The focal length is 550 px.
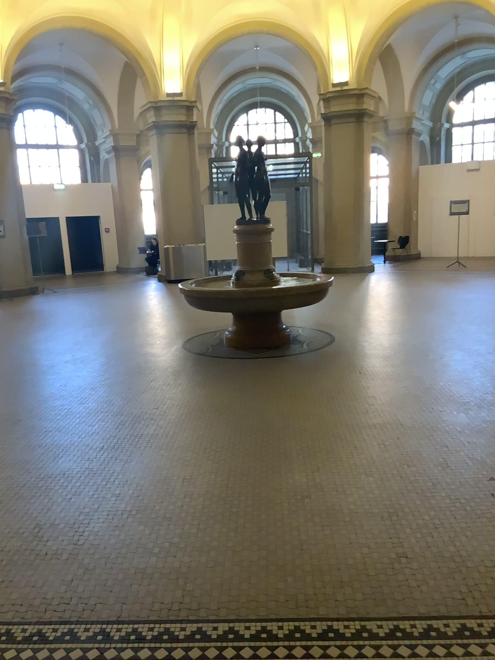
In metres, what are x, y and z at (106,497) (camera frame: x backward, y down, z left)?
(-3.12, 1.00, 0.80)

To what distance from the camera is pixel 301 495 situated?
10.0 ft

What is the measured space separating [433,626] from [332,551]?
0.57 meters

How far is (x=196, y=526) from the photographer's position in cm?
279

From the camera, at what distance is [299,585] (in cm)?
230

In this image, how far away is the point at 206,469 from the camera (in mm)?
3443

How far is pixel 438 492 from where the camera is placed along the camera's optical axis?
2.99 metres

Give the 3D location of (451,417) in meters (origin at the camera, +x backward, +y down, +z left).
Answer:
(-4.07, 0.71, -1.52)

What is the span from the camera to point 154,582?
2.36 metres

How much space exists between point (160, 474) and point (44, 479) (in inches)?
28.2

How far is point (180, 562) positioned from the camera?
2496 mm

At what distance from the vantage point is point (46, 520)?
2902 mm

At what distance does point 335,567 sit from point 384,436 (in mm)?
1541

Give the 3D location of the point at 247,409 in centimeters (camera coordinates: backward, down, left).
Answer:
(-448, 71, -1)

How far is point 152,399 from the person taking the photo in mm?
4820

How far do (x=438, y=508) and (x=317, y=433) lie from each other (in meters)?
1.21
